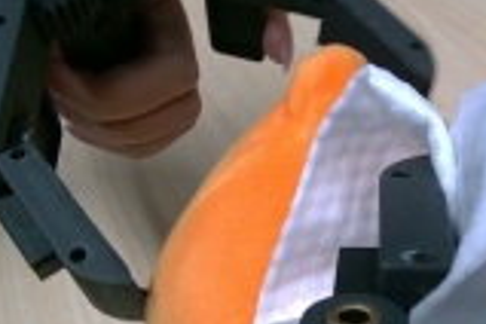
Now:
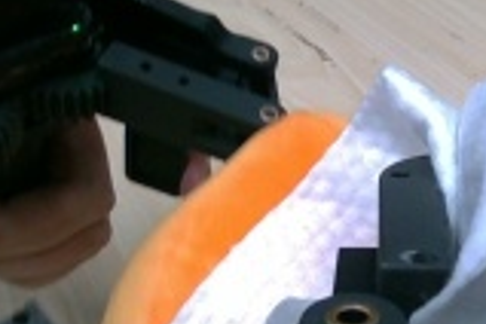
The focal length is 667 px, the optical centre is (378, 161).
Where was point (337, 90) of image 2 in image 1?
hidden
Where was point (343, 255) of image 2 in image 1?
on the gripper
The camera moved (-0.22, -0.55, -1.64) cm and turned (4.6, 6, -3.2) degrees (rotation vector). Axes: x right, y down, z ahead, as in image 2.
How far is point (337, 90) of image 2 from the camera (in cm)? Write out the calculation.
Same point in image 1: hidden, so can't triangulate
Depth ≈ 38.5 cm
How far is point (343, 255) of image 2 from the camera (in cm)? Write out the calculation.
Same point in image 1: it moves with the camera, so can't triangulate
Depth ≈ 8.7 cm
